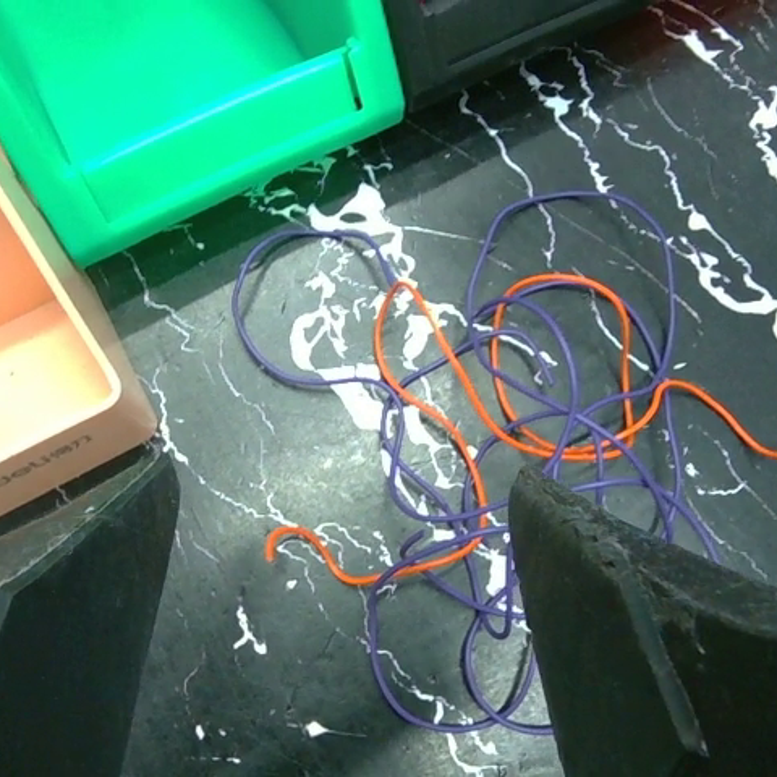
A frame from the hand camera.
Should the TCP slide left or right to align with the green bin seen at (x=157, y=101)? With respect to the fingers, the green bin seen at (x=157, y=101) is located on the left.
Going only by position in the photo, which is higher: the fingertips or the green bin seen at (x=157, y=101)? The green bin seen at (x=157, y=101) is higher in the photo.
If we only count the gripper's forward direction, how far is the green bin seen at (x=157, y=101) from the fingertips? For the fingertips to be even with the green bin seen at (x=157, y=101), the arm must advance 17.5 cm.
